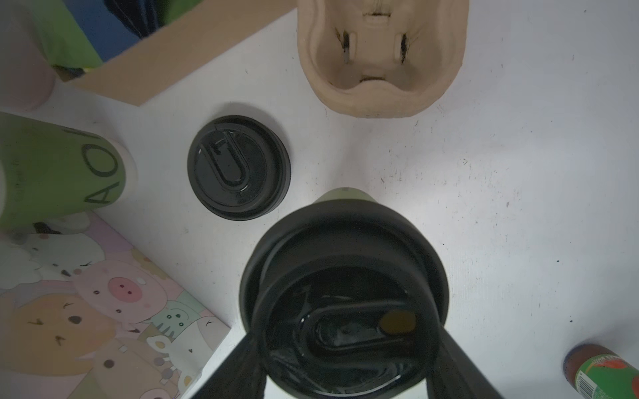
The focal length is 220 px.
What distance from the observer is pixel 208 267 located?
0.239 metres

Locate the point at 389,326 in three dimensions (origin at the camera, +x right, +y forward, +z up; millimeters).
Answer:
(23, 84, -42)

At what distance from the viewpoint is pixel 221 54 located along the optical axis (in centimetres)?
20.6

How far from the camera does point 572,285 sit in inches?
8.92

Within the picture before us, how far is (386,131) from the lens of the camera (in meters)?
0.214

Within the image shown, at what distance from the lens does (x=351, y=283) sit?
3.14 inches

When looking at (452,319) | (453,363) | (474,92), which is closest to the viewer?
(453,363)

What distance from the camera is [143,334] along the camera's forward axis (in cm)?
18.8

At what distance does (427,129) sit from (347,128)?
0.076 metres

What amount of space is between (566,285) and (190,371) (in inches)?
14.52

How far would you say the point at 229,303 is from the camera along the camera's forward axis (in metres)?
0.243

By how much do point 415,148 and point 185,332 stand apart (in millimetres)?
275

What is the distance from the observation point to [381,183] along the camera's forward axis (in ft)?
0.723

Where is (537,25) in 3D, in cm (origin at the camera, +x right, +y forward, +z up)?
(18.5, 19.9, 15.0)

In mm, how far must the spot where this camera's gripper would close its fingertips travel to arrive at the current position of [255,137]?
159

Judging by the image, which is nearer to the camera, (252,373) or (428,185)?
(252,373)

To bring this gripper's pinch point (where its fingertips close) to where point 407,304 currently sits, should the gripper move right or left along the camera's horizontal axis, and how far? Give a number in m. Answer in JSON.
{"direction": "right", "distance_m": 0.022}

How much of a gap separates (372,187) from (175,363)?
0.227 meters

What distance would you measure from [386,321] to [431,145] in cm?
17.9

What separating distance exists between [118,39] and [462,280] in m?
0.341

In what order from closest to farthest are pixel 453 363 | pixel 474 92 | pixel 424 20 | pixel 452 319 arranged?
pixel 453 363 → pixel 424 20 → pixel 474 92 → pixel 452 319

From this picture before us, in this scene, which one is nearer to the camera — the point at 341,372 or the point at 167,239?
the point at 341,372

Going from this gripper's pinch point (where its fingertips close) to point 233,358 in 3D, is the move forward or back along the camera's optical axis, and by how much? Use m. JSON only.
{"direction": "back", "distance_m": 0.024}

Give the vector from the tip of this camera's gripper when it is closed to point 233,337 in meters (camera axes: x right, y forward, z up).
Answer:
(-0.112, 0.155, -0.086)

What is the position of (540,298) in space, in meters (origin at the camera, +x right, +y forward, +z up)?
(0.216, 0.229, -0.089)

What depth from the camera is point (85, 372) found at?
0.149 metres

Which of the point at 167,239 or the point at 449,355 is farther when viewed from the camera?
the point at 167,239
